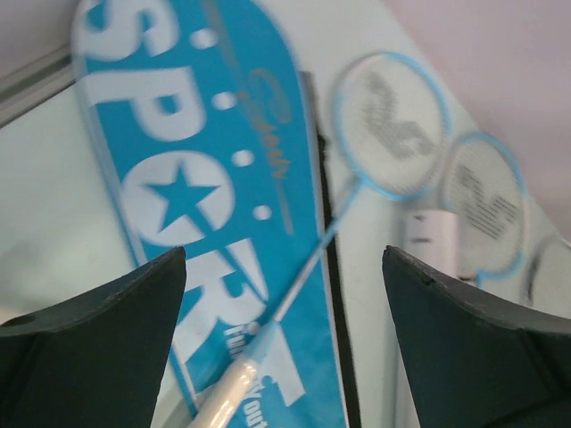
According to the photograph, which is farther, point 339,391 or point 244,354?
point 339,391

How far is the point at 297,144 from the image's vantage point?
0.405m

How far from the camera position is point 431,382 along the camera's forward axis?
0.331 ft

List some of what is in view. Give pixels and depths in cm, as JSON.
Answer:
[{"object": "blue cover", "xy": [205, 177], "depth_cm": 35.4}]

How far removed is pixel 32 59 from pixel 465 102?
60.0 centimetres

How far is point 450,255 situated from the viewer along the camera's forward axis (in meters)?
0.416

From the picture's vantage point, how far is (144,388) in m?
0.106

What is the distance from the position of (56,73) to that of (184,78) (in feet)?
0.377

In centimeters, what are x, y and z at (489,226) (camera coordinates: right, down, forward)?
(31.9, 1.5, 55.0)

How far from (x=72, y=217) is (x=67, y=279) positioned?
54 millimetres

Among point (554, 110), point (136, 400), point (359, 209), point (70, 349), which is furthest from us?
point (554, 110)

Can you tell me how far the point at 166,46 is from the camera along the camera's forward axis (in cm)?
35.9

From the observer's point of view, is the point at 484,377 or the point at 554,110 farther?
the point at 554,110

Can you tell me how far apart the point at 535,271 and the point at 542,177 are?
162 millimetres

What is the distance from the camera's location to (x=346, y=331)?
400mm

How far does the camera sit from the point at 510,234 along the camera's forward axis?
0.572m

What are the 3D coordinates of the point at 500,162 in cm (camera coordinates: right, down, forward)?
(36.5, -9.3, 59.7)

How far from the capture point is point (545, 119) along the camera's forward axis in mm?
532
